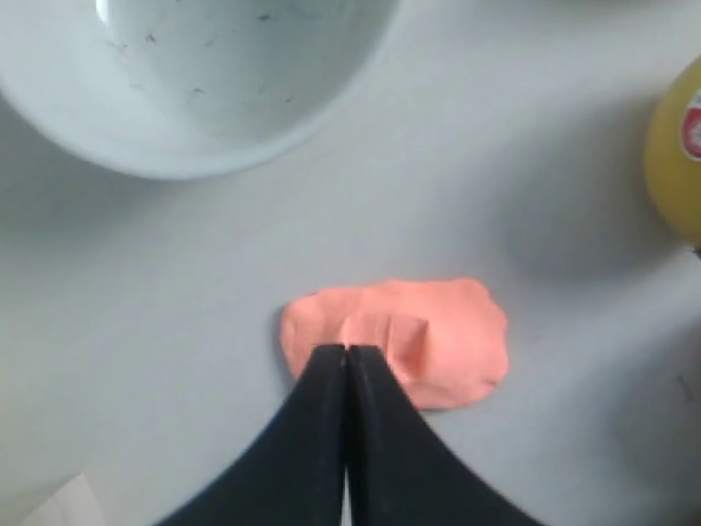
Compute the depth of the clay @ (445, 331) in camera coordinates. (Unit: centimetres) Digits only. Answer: 20.0
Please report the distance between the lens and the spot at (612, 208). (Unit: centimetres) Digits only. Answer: 20.2
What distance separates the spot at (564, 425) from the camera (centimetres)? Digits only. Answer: 21.2
